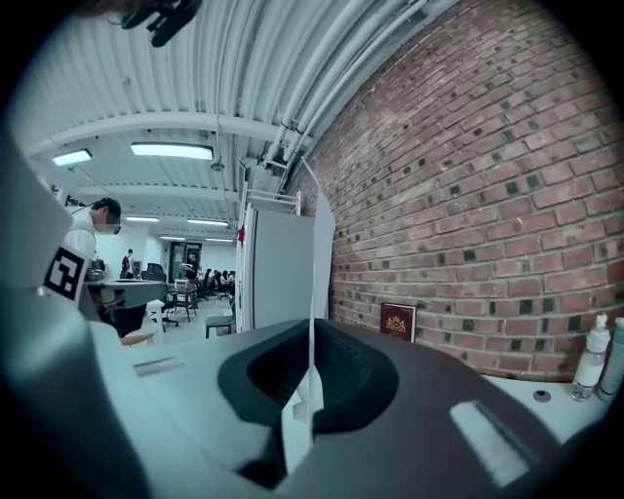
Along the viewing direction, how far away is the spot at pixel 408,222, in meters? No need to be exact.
I'd estimate 0.56 metres.
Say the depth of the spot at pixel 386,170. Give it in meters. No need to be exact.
Estimated at 0.66 metres.
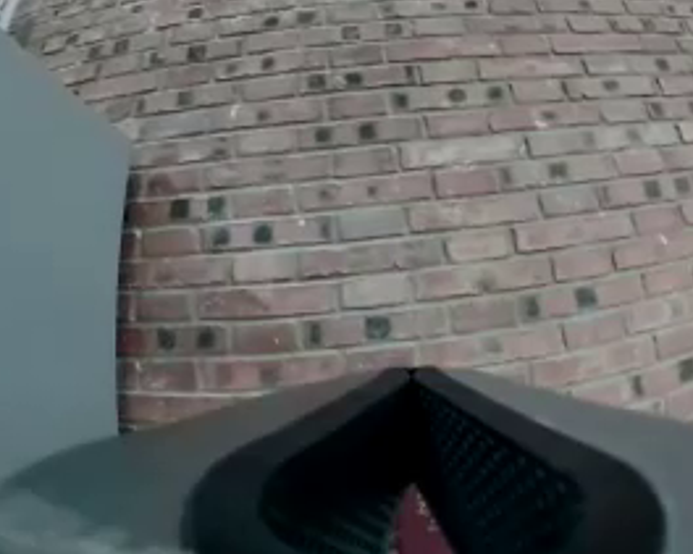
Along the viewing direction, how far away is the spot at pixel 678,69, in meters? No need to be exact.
I'd estimate 0.62 metres.
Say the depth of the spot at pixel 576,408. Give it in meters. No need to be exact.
Estimated at 0.08 metres.
